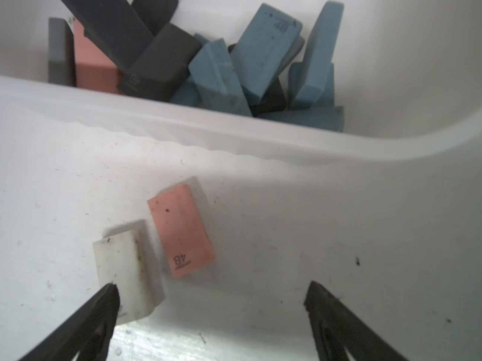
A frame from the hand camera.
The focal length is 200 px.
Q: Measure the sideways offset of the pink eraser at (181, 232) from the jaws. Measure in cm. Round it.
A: Left 2 centimetres
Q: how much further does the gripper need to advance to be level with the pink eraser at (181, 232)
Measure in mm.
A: Approx. 27 millimetres
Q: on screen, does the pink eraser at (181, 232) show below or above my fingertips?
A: Above
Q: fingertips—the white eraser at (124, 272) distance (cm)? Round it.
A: Approx. 5 centimetres
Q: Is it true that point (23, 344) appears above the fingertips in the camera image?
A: No
